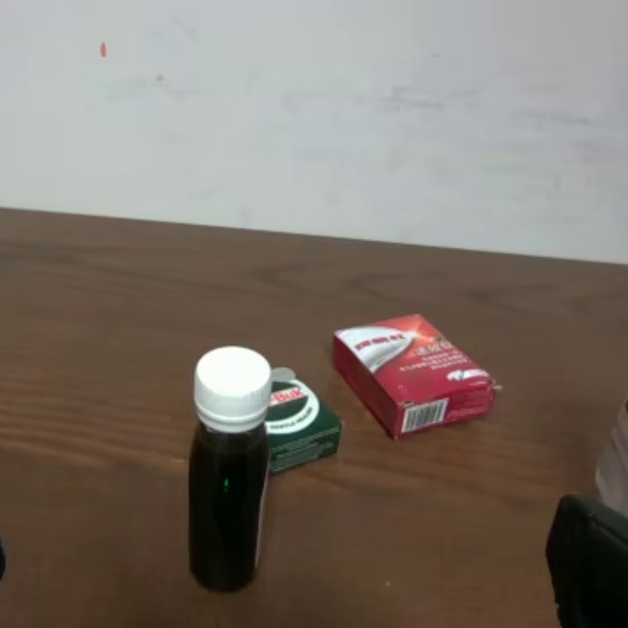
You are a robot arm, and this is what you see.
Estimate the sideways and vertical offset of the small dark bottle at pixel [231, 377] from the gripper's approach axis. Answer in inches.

0.4 in left, 1.6 in down

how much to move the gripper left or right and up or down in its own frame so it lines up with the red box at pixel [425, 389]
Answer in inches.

3.9 in right, 4.6 in down

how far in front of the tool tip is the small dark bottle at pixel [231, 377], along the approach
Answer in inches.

4.4 in

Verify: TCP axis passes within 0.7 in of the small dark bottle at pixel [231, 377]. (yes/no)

no

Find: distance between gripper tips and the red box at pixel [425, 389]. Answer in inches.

10.7 in

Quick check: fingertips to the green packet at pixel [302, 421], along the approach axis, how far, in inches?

7.7 in

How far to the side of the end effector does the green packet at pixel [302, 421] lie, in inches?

0.9 in right

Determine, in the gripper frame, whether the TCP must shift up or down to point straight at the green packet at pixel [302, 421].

down

